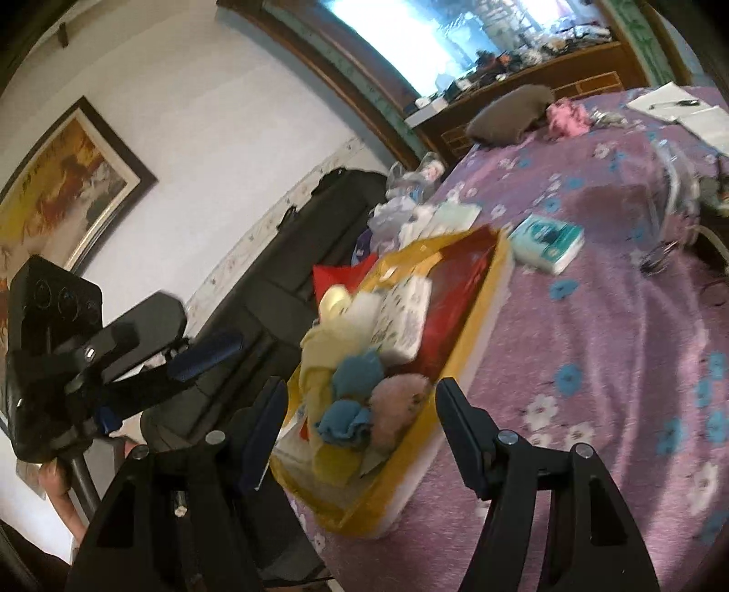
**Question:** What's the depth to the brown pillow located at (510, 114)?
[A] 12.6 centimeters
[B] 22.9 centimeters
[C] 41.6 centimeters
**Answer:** [C] 41.6 centimeters

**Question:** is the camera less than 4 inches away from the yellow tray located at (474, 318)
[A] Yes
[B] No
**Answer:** [B] No

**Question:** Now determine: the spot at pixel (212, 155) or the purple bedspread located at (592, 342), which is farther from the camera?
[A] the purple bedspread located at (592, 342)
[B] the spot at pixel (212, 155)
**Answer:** [B] the spot at pixel (212, 155)

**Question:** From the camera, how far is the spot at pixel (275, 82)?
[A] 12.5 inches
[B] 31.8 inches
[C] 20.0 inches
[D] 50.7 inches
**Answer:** [D] 50.7 inches

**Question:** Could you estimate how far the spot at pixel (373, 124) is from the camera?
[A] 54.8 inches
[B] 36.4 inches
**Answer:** [A] 54.8 inches

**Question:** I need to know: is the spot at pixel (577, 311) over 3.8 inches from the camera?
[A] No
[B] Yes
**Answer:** [B] Yes

